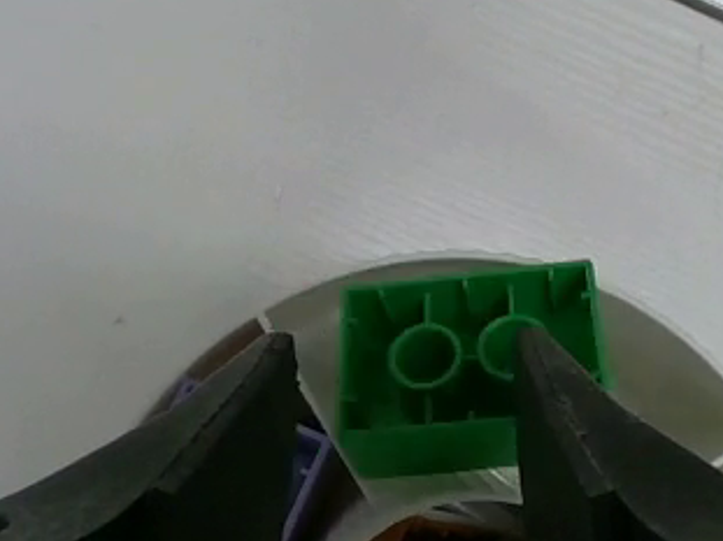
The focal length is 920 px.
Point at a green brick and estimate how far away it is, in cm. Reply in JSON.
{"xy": [424, 342], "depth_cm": 14.4}
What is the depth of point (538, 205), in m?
0.282
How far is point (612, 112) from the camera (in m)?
0.289
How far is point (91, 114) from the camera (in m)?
0.271
